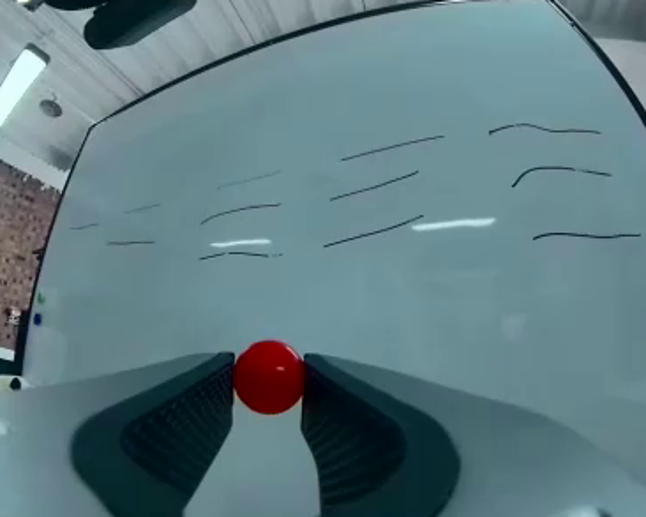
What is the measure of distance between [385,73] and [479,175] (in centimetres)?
18.1

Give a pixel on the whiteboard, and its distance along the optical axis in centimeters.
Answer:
(461, 288), 22.2 centimeters

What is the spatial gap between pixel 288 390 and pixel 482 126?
1.000 feet

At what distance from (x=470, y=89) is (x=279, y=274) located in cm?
30.3

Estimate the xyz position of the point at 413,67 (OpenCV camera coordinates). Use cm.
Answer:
(12.7, -23.7, 29.2)

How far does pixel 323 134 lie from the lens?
0.297 metres

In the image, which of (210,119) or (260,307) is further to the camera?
(210,119)

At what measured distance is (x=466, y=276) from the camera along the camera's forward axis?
22.4cm

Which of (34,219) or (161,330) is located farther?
(34,219)

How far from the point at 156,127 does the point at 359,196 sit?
398 millimetres

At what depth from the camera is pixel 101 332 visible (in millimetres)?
294

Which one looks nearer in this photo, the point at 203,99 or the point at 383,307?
the point at 383,307

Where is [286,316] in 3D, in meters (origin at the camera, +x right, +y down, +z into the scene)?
(-0.033, 0.056, 0.251)

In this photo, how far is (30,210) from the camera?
1.561m

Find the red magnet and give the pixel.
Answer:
[269,376]

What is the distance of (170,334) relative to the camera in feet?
0.893

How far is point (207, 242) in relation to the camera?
0.965 feet

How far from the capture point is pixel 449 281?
0.227 metres

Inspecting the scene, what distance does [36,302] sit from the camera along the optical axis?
35.3 centimetres
